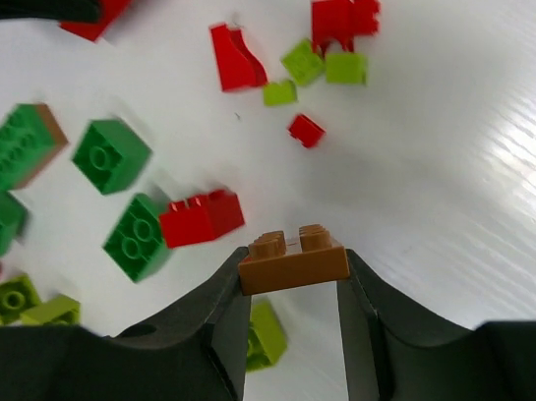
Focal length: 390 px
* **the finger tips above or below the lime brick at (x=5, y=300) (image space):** above
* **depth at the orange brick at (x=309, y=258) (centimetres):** 11.4
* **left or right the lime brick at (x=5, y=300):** left
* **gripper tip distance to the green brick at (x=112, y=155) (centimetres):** 13.6
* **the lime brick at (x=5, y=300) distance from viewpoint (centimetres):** 28.4
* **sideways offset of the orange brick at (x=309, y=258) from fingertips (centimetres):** right by 0.5
